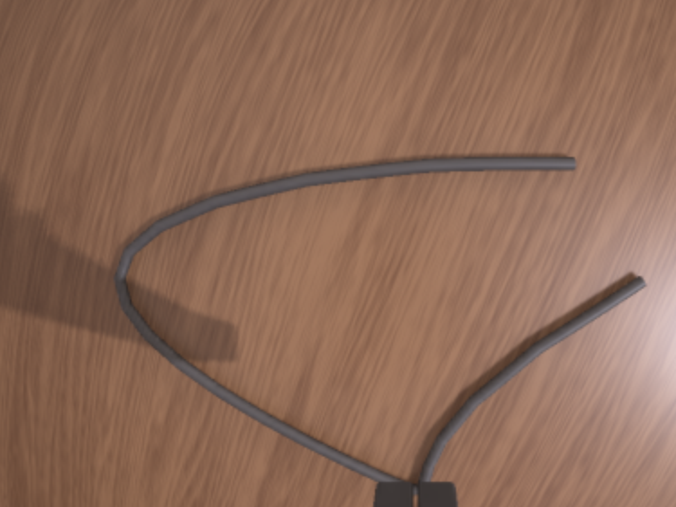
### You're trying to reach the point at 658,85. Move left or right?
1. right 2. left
1

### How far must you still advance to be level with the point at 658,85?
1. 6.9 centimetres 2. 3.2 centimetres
1

